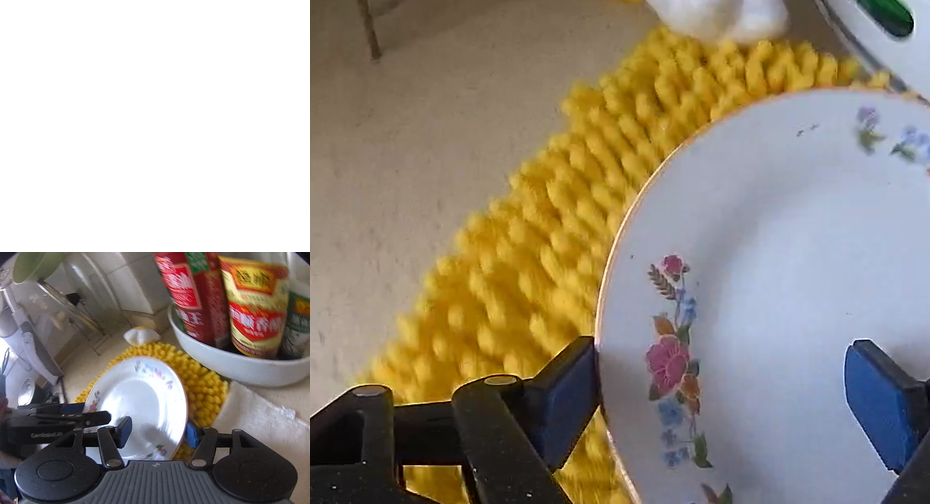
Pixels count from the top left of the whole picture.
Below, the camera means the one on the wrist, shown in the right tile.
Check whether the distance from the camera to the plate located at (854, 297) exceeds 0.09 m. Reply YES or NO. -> YES
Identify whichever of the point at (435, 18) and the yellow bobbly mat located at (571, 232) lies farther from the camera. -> the point at (435, 18)
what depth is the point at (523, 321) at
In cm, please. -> 17.4 cm
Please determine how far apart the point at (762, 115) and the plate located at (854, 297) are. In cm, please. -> 6.1 cm
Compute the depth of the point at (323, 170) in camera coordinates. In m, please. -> 0.214 m
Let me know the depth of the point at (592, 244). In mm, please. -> 190 mm
